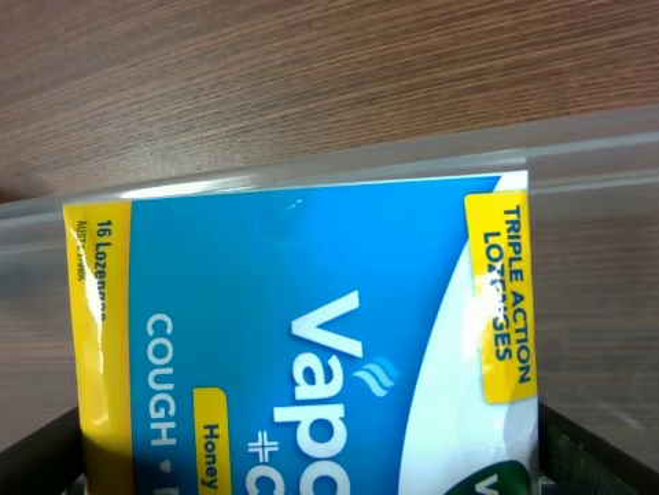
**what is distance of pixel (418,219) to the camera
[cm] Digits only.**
7

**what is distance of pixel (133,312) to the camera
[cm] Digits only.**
7

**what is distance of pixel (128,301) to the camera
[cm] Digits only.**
7

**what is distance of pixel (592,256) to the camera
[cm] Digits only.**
16

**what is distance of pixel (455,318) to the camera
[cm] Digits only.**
7

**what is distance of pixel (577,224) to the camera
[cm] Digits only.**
16

